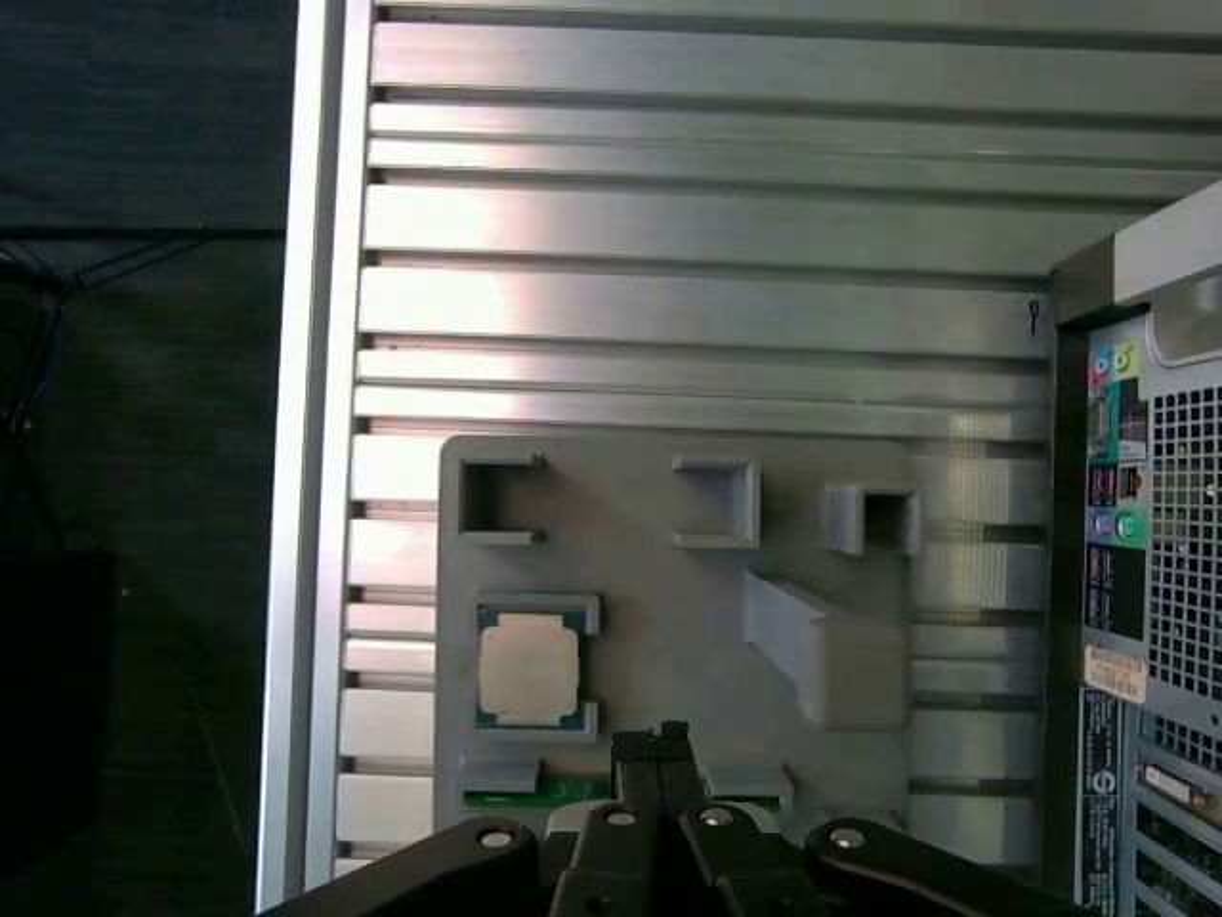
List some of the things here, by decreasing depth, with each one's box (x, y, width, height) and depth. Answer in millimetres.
1. gray plastic tray: [435, 436, 483, 397], 349 mm
2. computer tower: [1043, 187, 179, 730], 328 mm

